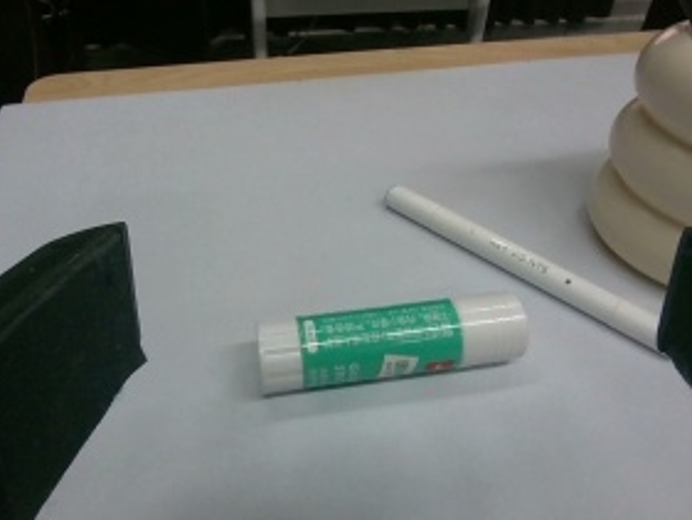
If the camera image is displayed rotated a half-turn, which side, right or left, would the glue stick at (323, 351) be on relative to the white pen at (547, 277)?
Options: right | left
right
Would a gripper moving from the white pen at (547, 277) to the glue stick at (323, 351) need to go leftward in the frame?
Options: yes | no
yes
